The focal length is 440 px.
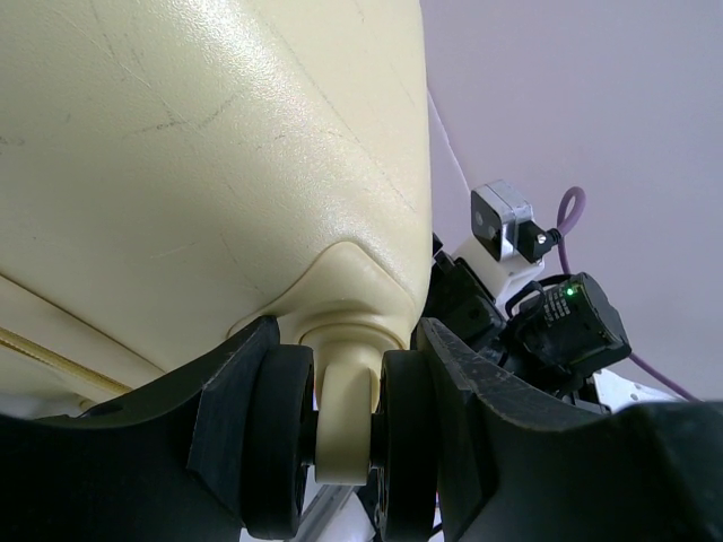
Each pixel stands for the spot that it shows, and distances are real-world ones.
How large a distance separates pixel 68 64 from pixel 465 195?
664mm

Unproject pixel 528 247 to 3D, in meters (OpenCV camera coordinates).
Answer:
(0.108, -0.018, 0.281)

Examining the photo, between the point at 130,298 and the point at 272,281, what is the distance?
0.05 m

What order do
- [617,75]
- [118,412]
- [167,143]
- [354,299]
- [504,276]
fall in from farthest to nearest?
[617,75]
[504,276]
[354,299]
[167,143]
[118,412]

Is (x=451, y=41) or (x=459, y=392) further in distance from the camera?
(x=451, y=41)

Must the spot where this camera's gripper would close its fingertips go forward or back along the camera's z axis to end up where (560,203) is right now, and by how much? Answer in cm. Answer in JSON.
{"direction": "forward", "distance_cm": 50.6}

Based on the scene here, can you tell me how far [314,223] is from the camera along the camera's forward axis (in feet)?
0.47

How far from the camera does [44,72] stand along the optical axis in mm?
101

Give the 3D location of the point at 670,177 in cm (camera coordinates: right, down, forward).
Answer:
(42.9, -13.6, 59.5)

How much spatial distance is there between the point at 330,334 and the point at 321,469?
0.167 ft

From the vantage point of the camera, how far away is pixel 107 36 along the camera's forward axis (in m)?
0.10

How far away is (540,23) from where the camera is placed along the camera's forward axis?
618 mm

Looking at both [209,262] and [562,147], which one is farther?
[562,147]

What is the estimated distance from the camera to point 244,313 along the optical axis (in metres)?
0.15

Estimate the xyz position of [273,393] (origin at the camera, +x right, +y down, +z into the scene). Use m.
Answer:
(-0.022, 0.029, 0.109)

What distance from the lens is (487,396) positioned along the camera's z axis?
3.07 inches

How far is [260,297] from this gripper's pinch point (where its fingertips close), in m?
0.03

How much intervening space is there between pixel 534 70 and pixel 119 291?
26.42 inches

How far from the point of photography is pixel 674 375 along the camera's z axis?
0.65 metres

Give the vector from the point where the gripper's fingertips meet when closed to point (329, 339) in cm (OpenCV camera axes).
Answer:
(-0.5, 0.6, 0.5)

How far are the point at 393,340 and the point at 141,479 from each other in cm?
10.8

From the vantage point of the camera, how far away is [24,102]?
0.338ft

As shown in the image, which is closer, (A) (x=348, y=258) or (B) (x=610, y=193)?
(A) (x=348, y=258)

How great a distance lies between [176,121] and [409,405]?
0.10m

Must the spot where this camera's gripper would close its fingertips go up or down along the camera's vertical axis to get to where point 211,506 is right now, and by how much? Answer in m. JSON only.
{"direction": "down", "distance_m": 0.031}

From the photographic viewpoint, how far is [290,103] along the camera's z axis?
135 millimetres

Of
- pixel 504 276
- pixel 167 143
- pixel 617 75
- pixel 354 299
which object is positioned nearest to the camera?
pixel 167 143
